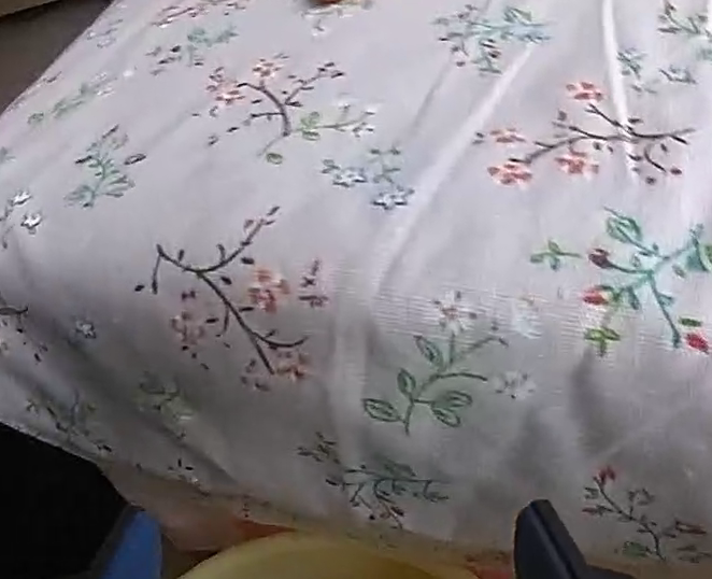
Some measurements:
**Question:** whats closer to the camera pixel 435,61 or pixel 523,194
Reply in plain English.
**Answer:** Comparing how far pixel 435,61 and pixel 523,194 are from the camera, the nearer is pixel 523,194.

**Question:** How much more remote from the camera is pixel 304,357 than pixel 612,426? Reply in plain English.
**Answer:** Seen from the camera, pixel 304,357 lies further off than pixel 612,426 by about 24 millimetres.

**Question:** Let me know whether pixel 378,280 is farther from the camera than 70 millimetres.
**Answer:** yes

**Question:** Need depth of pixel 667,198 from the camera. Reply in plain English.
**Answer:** Relative to the camera, pixel 667,198 sits at a depth of 147 millimetres.

